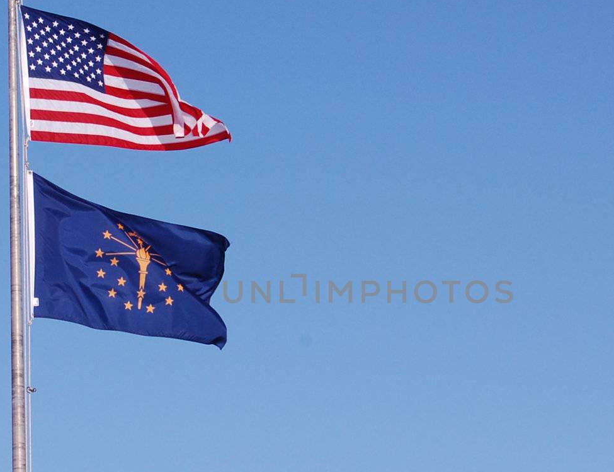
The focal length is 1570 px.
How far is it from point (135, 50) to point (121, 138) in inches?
66.1

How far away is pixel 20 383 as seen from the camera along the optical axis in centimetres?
2371

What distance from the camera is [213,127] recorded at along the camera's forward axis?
28.1 m

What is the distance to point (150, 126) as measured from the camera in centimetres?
2715

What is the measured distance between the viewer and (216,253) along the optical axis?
2777 cm

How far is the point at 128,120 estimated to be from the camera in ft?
87.9

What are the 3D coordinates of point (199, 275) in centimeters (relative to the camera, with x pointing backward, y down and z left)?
(-2750, 69, 188)

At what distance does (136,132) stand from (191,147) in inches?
47.7

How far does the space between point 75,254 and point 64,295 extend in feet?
2.46

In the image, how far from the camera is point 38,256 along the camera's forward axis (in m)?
24.9

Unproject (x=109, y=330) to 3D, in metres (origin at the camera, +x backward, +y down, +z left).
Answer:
(-25.43, 1.53, 3.19)

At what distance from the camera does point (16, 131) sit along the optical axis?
24598mm

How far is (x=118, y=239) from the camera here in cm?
2610

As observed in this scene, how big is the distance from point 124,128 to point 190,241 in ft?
7.51

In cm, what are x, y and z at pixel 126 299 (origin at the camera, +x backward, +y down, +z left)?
(-2591, 105, 296)

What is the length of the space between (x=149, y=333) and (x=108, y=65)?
4.59 metres

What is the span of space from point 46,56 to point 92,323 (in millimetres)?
4417

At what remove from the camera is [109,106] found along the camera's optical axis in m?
26.6
